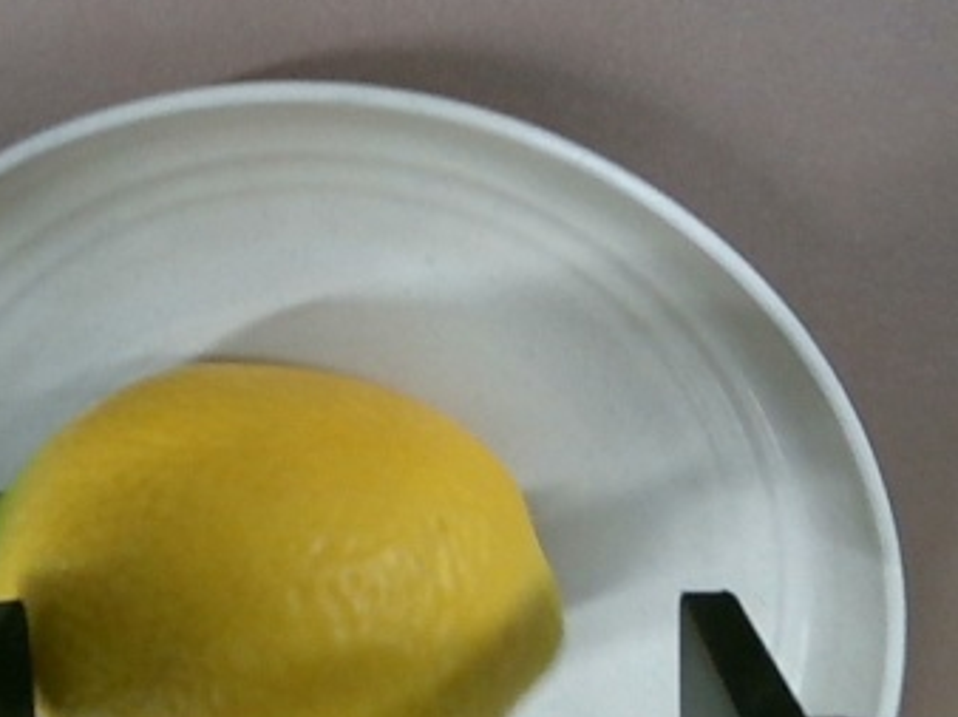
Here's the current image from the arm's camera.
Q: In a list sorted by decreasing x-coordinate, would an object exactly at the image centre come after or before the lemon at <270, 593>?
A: before
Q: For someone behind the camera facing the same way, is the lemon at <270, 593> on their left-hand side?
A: yes
